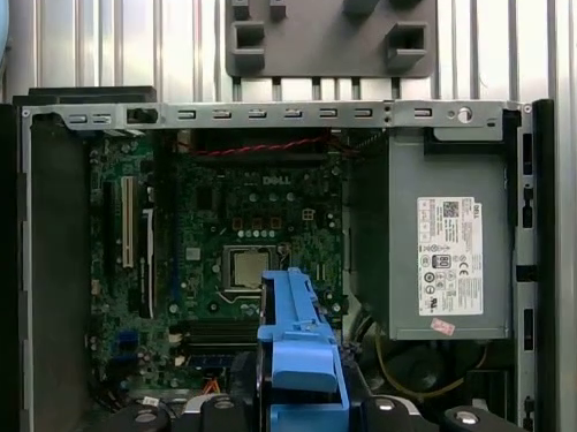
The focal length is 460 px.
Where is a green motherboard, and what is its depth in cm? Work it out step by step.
Pixel: (189, 227)
Edge pixels: (92, 262), (343, 264)
Size in pixels = √((343 − 92)² + (264 − 262)²) = 251 px
Physical size ≈ 24.3 cm
Distance from the camera = focal length × physical size / size in pixels = 460 × 24.3 / 251 = 44.5 cm
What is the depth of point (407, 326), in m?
0.297
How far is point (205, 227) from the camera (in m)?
0.440
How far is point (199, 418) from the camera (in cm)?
10.9
